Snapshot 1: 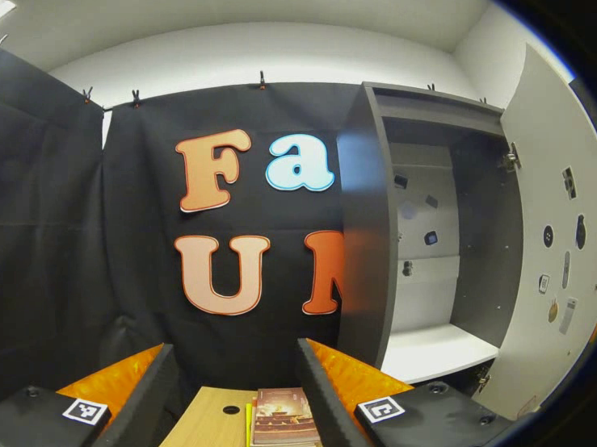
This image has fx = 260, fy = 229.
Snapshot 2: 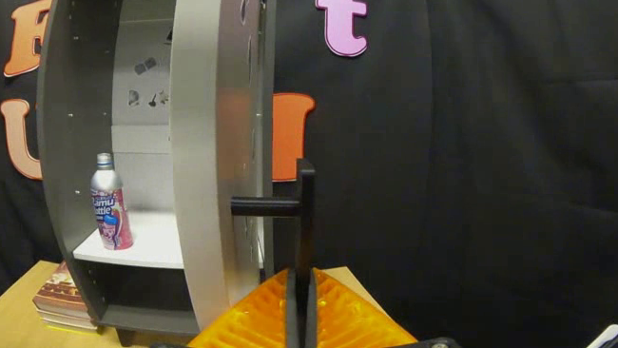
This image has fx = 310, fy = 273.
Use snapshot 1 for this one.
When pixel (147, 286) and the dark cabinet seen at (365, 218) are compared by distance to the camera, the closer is the dark cabinet seen at (365, 218).
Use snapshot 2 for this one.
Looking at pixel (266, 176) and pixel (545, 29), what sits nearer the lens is pixel (266, 176).
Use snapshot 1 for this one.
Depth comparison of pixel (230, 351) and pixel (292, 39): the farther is pixel (292, 39).
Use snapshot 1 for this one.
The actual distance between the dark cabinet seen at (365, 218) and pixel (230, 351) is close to 75.7 centimetres.
